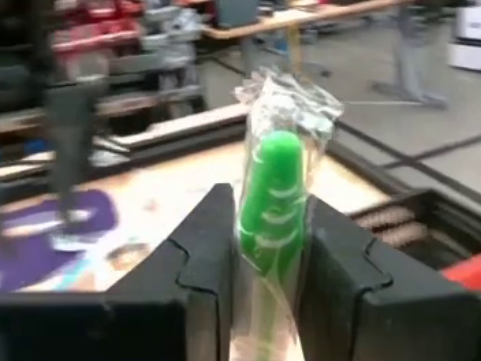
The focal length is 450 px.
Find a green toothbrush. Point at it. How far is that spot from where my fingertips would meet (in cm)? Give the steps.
Where the fingertips would meet: at (252, 202), depth ≈ 10.9 cm
Green toothbrush: at (272, 207), depth ≈ 7.9 cm
Forward = object depth − fingertip depth = 7.9 − 10.9 = -3.0 cm
Right of the fingertips ≈ 0.1 cm
Down from the fingertips ≈ -0.4 cm
Distance = √(forward² + right² + down²) = √((-3.0)² + 0.1² + (-0.4)²) = 3.0 cm
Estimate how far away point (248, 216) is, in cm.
8.0
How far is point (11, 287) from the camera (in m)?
0.479
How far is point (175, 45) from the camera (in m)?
2.327
